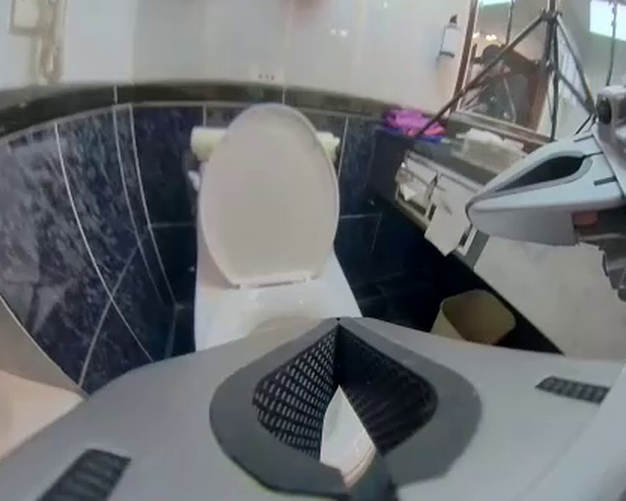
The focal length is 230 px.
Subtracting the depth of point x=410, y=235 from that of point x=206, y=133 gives -55 centimetres.
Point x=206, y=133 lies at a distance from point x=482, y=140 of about 88 centimetres.
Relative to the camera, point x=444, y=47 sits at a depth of 53 centimetres.
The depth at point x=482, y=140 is 59 centimetres.
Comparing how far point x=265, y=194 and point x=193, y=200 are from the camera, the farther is point x=193, y=200.
